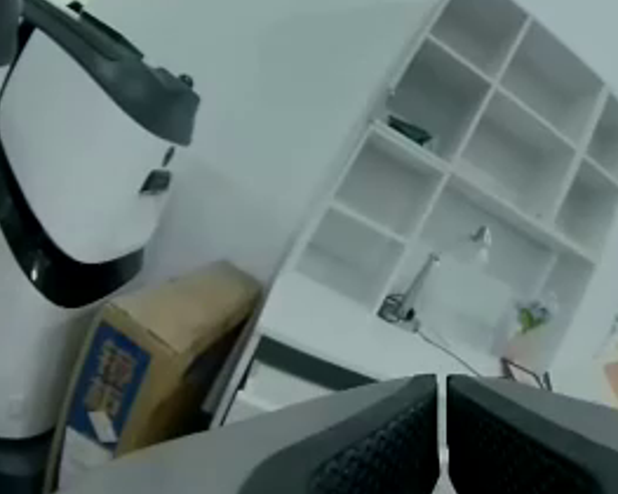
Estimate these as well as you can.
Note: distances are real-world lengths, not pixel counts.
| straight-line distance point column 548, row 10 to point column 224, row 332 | 1731 mm. |
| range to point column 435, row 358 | 933 mm. |
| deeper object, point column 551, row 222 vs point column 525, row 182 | Point column 525, row 182. |
